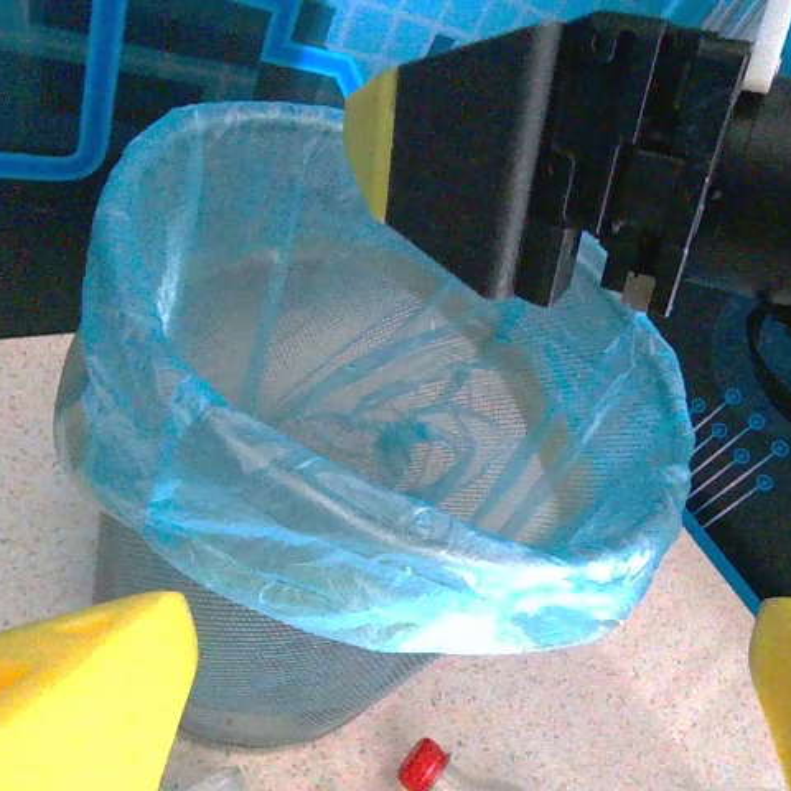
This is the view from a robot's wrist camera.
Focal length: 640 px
| fingertips to the light-blue bag seen at (429, 561) | 3.5 inches |
| wrist-cam fingertip alignment to the red cap seen at (424, 763) | left 1.0 inches / down 11.7 inches |
| the red cap seen at (424, 763) forward separation from the gripper tips along the gripper's pointing direction | 6.7 inches |
